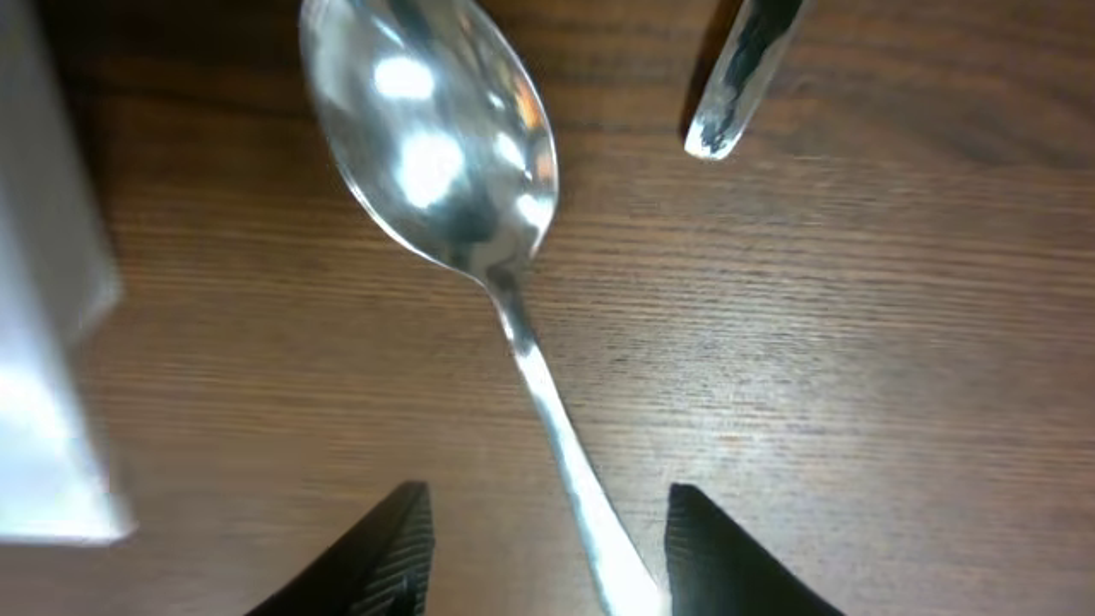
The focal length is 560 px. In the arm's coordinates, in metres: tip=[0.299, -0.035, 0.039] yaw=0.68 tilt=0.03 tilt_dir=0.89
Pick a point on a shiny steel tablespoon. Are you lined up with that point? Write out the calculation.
Shiny steel tablespoon: pixel (437, 146)
Spot straight below the gripper: (536, 364)
Gap right in the picture ≈ -0.019 m
Gap up in the picture ≈ 0.054 m
Picture right, in the arm's axes = (cos(yaw), sin(yaw)) = (cos(0.68), sin(0.68)) = (0.778, 0.629)
Picture up, in the arm's axes = (-sin(yaw), cos(yaw)) = (-0.629, 0.778)
Move = gap right × picture right + gap up × picture up = -0.019 × (0.778, 0.629) + 0.054 × (-0.629, 0.778) = (-0.049, 0.030) m
Goal = tip + move = (0.299, -0.035) + (-0.049, 0.030) = (0.250, -0.005) m
Distance to move = √((-0.049)² + 0.030²) = 0.057 m
Lined up (within 0.02 m)? 0.057 ≥ 0.02, so no
